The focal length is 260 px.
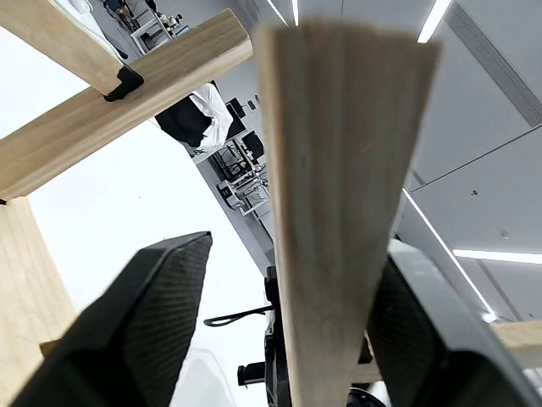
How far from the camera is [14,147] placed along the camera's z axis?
17.6cm

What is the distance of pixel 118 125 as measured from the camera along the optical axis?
7.45 inches

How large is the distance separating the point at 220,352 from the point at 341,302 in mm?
342

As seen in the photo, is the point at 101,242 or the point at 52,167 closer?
the point at 52,167

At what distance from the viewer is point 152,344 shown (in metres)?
0.060

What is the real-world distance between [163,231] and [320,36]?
414 millimetres

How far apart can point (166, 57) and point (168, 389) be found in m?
0.213

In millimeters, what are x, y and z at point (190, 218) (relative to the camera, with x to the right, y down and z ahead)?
(-182, -7, 544)

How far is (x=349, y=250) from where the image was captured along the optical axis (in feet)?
0.192

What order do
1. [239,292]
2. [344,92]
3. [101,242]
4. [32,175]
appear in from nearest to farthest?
[344,92] < [32,175] < [101,242] < [239,292]

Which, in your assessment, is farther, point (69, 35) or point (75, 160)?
point (75, 160)

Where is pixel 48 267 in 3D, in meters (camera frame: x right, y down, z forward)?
(-0.184, 0.037, 0.207)

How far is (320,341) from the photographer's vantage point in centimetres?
7.2

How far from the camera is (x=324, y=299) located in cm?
6.4

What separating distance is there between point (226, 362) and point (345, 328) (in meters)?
0.335

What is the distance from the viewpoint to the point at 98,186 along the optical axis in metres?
0.328

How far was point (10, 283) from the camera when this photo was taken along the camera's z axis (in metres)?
0.175

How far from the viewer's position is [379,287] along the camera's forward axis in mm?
68

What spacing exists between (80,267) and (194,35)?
0.221 meters

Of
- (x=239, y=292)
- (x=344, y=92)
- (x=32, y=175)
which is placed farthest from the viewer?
(x=239, y=292)

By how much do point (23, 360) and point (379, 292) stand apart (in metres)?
0.215

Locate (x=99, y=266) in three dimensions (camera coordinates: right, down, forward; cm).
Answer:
(-17.5, 4.4, 25.4)

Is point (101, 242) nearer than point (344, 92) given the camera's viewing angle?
No
